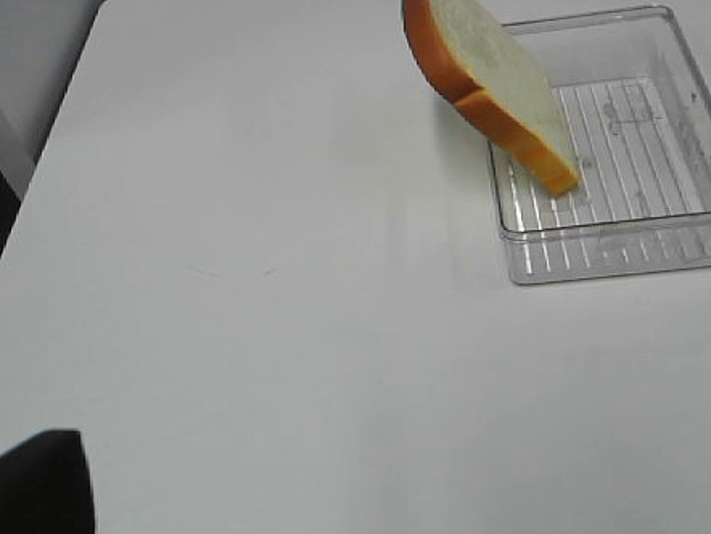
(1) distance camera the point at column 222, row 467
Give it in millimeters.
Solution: 398 millimeters.
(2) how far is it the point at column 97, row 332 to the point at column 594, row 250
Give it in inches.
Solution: 11.2 inches.
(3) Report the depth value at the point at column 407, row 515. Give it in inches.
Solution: 14.4 inches.
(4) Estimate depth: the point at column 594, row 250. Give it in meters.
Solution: 0.424 meters.
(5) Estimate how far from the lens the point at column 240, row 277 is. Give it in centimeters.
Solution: 47.7 centimeters.
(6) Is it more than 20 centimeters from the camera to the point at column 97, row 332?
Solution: Yes.
